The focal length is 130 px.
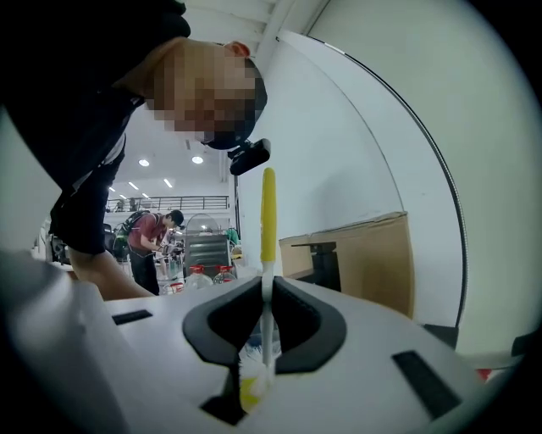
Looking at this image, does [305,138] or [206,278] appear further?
[206,278]

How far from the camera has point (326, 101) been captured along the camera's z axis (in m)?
0.37

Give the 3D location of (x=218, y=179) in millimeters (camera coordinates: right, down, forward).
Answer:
(-2963, -1965, 6690)

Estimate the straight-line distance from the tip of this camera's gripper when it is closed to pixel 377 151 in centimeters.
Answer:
36.4

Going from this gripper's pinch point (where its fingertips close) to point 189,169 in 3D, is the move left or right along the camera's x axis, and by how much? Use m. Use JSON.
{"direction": "left", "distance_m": 4.246}

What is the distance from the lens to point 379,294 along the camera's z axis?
0.620 ft

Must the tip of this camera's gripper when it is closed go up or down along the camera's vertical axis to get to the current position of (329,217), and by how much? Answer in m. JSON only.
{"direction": "up", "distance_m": 0.043}

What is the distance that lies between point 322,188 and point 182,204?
7187mm

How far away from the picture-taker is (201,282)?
3.192 feet

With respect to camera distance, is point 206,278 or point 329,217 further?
point 206,278

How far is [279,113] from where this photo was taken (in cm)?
72.8

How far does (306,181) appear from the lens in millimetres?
526

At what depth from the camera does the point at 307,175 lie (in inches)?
20.42

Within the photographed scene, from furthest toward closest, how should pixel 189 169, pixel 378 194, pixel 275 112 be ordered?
1. pixel 189 169
2. pixel 275 112
3. pixel 378 194

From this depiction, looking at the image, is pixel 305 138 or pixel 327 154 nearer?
pixel 327 154

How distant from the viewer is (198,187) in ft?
20.34

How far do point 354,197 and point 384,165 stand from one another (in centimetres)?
11.5

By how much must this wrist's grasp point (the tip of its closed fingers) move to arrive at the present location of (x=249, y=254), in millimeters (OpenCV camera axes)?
(-295, 506, 1607)

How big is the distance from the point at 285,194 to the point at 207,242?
106.5 cm

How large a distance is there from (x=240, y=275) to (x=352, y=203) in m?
1.15

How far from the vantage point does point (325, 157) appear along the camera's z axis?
0.41 m

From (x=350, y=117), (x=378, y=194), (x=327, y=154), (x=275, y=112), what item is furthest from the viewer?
(x=275, y=112)

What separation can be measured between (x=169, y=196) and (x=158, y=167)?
5.181 ft

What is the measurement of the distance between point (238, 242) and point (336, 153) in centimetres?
445.1

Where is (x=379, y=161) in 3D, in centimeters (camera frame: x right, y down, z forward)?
(26.1, -12.7, 23.9)

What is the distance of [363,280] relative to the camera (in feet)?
0.76

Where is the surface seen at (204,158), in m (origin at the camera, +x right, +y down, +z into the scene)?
(-3.162, -2.677, 5.374)
